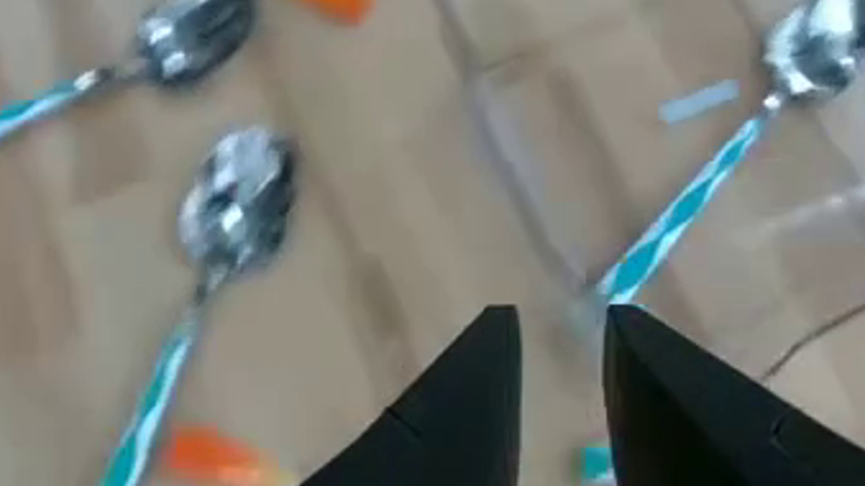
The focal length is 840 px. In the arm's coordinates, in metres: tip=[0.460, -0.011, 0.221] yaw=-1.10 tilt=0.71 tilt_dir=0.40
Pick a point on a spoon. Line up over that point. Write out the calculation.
Spoon: at (740, 152)
Spot straight below the gripper: (491, 452)
Error right in the picture ~ 0.104 m
Error up in the picture ~ 0.123 m
Picture right, in the arm's axes = (cos(yaw), sin(yaw)) = (cos(-1.10), sin(-1.10)) = (0.454, -0.891)
Picture up, in the arm's axes = (-sin(yaw), cos(yaw)) = (0.891, 0.454)
Move = error right * picture right + error up * picture up = 0.104 * (0.454, -0.891) + 0.123 * (0.891, 0.454) = (0.157, -0.037) m
Target = tip + move = (0.460, -0.011) + (0.157, -0.037) = (0.617, -0.048) m
Distance to move = sqrt(0.157**2 + (-0.037)**2) = 0.161 m
Lined up before moving (within 0.02 m)? 0.161 >= 0.02, so no
